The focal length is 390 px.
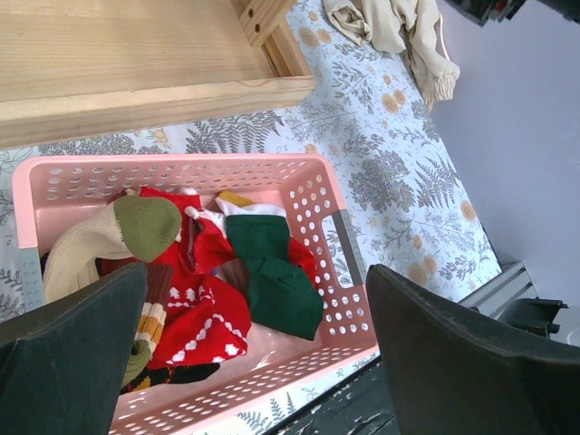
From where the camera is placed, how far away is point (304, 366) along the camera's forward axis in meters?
0.358

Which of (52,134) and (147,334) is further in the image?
(52,134)

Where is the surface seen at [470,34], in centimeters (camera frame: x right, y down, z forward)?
(33.7, -34.2, 75.2)

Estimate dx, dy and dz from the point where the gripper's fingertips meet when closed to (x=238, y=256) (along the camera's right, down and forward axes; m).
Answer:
(-0.036, 0.016, 0.213)

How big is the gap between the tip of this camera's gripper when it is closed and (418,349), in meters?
0.066

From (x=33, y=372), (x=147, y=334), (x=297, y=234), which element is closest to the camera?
(x=33, y=372)

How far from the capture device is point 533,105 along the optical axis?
704 millimetres

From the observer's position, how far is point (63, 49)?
1.232 ft

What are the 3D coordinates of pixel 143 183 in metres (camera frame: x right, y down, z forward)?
(-0.132, -0.030, 0.342)

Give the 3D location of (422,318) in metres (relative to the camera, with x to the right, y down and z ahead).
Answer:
(0.033, 0.026, 0.100)

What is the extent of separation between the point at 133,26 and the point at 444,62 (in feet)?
1.799

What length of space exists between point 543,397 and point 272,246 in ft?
1.129

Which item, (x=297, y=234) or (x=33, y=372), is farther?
(x=297, y=234)

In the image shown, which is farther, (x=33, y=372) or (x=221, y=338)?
(x=221, y=338)

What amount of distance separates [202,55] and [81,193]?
9.81 inches

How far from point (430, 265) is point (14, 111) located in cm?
56.0

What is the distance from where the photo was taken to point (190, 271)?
1.118 feet

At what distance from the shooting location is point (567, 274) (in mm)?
722

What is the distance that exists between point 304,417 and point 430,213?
1.300ft

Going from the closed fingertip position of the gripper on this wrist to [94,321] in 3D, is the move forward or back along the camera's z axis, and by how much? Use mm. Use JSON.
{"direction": "back", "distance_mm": 49}

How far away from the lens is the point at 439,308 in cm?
9.9

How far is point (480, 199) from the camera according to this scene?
2.544 ft

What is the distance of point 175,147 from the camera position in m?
0.419

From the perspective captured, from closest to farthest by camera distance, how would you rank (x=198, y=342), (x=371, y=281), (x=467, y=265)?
(x=371, y=281) < (x=198, y=342) < (x=467, y=265)

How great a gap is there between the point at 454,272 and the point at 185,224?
469mm

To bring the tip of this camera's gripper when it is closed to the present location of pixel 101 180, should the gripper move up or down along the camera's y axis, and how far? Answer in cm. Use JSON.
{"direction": "up", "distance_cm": 5.1}

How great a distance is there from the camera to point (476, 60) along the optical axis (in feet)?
2.474
